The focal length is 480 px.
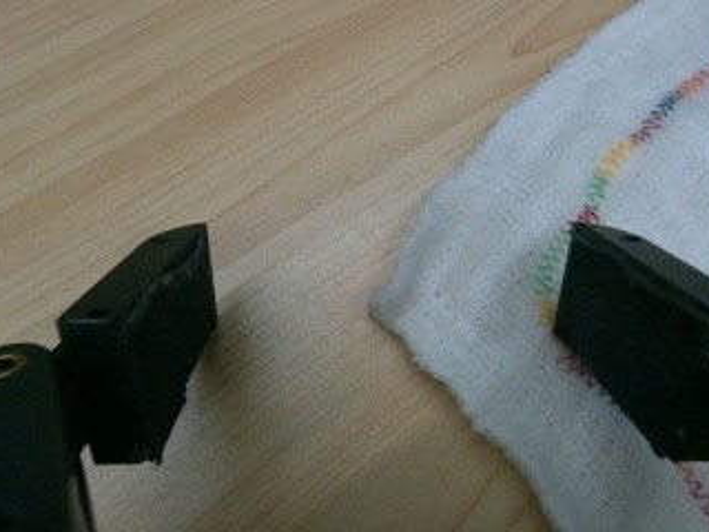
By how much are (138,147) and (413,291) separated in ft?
0.262

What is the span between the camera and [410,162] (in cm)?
12.2

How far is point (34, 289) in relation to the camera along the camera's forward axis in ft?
0.355

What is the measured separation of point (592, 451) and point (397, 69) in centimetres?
10.5

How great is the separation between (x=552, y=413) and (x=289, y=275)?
0.204ft

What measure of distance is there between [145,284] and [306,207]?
0.054m

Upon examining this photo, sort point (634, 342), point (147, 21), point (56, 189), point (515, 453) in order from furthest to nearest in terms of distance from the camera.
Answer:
point (147, 21)
point (56, 189)
point (515, 453)
point (634, 342)

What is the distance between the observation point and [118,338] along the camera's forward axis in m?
0.061

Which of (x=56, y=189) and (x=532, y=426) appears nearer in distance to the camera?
(x=532, y=426)

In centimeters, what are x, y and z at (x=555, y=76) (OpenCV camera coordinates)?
(5.6, -5.3, 13.3)

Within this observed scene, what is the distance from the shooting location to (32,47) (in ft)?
0.457

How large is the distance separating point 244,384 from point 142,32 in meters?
0.111

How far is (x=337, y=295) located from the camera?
4.21 inches

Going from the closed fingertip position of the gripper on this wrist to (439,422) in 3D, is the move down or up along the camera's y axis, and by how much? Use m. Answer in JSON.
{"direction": "down", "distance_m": 0.029}

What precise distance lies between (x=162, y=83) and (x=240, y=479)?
0.346ft

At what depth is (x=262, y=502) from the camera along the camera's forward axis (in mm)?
90

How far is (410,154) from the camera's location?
4.83 inches

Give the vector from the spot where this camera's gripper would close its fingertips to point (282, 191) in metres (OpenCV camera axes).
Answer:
(-0.028, -0.020, 0.007)

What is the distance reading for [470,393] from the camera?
0.098m

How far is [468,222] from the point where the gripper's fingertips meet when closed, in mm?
21

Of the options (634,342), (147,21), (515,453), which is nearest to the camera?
(634,342)

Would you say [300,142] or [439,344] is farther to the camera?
[300,142]

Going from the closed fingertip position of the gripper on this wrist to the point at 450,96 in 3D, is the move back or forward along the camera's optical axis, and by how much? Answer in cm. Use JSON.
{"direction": "forward", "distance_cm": 1.9}

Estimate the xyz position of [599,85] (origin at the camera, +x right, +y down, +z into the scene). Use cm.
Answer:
(6.8, -5.0, 13.2)

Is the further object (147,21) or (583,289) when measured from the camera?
(147,21)

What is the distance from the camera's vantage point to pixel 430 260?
0.362ft

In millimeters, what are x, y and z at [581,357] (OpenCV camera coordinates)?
(40, 16, 85)
